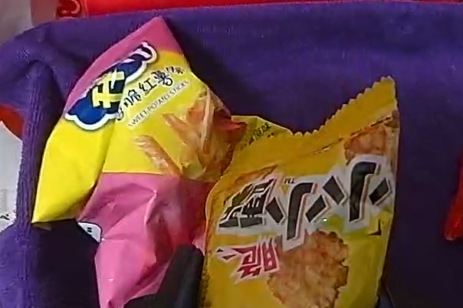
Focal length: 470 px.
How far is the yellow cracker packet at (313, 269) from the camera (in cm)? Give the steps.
Actual span ≈ 3.9 cm
Endpoints: (204, 263), (380, 274)
Span in pixels = √((380 - 204)² + (274 - 263)²) = 176 px
Depth = focal length · actual span / span in pixels = 470 · 3.9 / 176 = 10.4 cm
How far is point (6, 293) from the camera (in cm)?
13.2
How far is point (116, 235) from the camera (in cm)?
13.7
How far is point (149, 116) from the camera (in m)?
0.139
